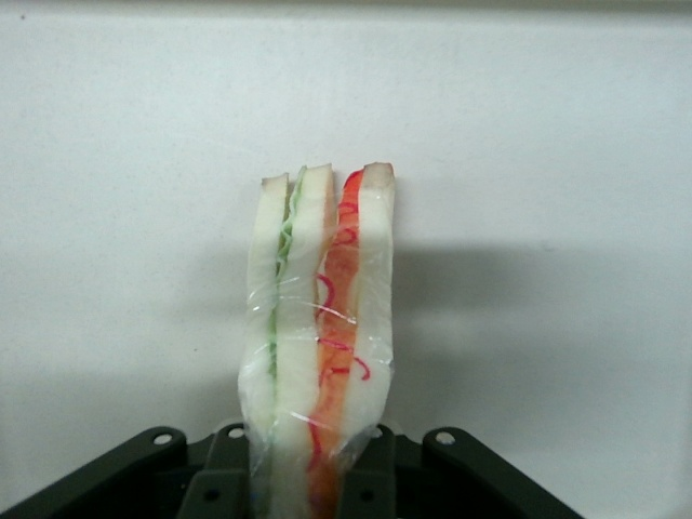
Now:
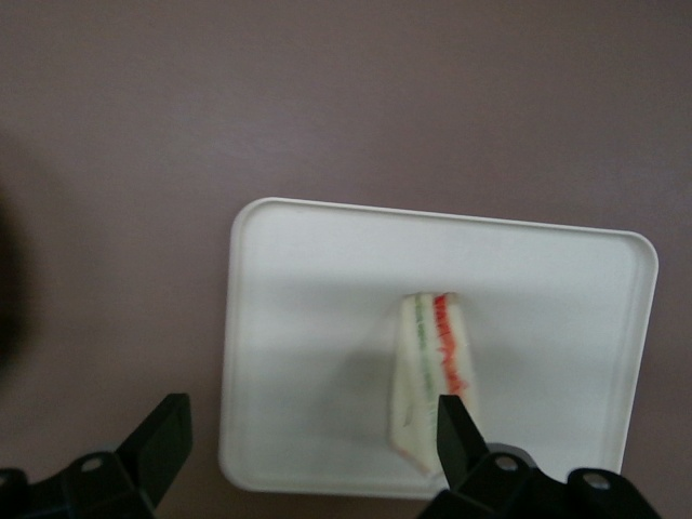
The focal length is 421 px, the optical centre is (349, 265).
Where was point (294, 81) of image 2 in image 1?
out of view
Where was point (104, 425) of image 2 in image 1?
out of view
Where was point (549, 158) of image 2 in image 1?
out of view
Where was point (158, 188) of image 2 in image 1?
out of view
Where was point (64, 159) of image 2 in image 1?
out of view
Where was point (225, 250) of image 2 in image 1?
out of view
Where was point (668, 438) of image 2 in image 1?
out of view
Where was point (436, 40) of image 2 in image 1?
out of view
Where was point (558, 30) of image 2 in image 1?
out of view
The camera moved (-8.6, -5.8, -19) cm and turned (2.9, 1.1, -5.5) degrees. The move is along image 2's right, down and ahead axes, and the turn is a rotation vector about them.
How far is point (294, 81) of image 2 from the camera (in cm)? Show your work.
Match in image 1: out of view, so can't triangulate
Depth by eye ≈ 34.8 cm
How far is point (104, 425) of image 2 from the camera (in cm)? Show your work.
Match in image 1: out of view, so can't triangulate
Depth by eye ≈ 37.5 cm
